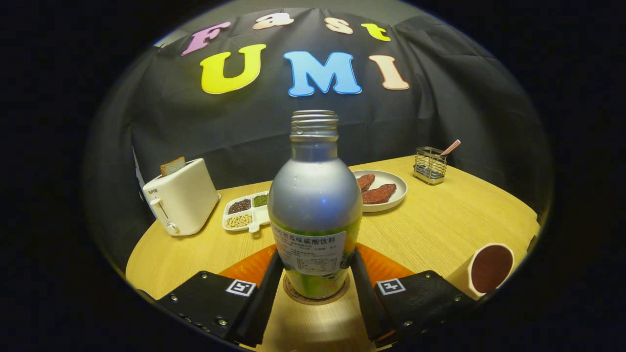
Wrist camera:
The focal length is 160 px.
Give a pixel on a bottle, and its distance along the optical axis in inches. Answer "unknown" if you can't see it. -> (315, 205), 3.2 in
So how far is the white toaster at (182, 196) from point (422, 239)? Answer "unknown" if you can't see it. -> 18.5 in
Does the photo show a wooden table? Write 1 for yes and 0 for no. -> 1
what is distance of point (280, 213) to the camera -> 3.4 in
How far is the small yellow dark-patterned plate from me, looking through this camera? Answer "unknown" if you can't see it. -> unknown
